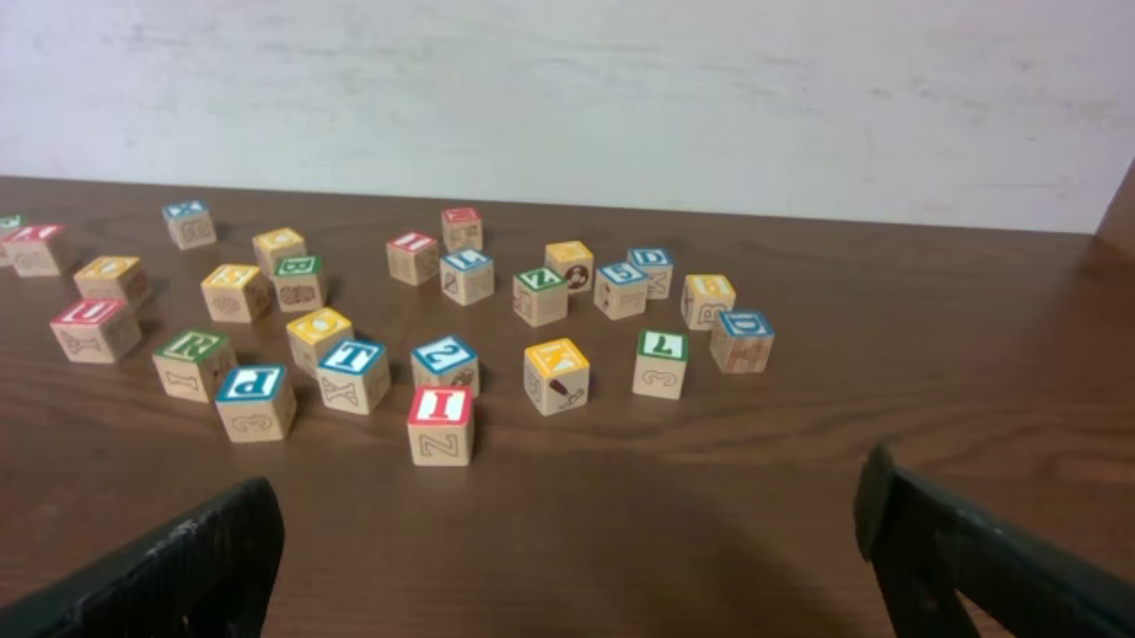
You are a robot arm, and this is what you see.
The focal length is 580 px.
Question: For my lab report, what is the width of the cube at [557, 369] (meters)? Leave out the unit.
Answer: 0.040

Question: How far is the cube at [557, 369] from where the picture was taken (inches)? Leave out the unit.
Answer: 12.9

